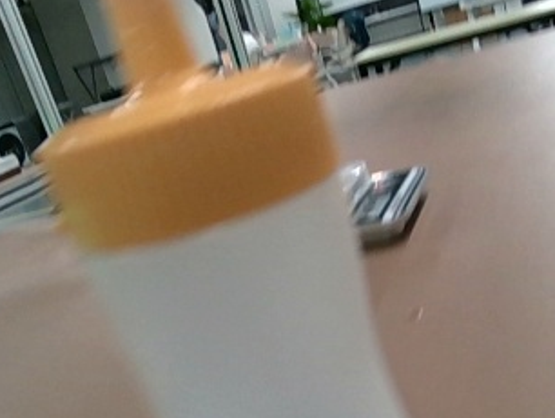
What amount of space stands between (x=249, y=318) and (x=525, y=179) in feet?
1.667

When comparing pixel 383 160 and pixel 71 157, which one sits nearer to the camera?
pixel 71 157

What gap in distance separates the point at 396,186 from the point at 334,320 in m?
0.469

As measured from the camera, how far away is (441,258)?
18.15 inches

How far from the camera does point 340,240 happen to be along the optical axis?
13.1 centimetres

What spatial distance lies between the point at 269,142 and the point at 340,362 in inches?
1.77

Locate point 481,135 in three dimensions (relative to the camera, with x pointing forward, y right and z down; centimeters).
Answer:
(78.7, 22.9, -8.2)

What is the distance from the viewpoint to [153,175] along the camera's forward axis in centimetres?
11.3

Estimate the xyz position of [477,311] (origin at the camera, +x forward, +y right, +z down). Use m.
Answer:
(0.371, 0.109, 0.055)

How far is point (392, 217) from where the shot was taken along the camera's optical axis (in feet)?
1.696

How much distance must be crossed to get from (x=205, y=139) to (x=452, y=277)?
0.339 meters

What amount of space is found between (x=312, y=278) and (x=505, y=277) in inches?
12.07

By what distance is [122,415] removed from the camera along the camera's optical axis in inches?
14.86

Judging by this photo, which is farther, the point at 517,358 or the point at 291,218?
the point at 517,358

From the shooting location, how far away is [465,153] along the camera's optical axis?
72.5 cm

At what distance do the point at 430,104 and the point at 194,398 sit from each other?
3.304ft

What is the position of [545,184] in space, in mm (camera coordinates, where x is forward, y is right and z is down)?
(548, 212, -19)

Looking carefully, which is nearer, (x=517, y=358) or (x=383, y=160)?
(x=517, y=358)

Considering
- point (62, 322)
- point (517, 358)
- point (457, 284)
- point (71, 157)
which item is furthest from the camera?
point (62, 322)

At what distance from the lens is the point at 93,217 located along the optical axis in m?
0.117

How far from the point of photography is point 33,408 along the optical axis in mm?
421

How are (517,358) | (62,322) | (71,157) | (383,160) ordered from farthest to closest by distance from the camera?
(383,160) > (62,322) > (517,358) > (71,157)

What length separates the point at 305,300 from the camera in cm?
12.5
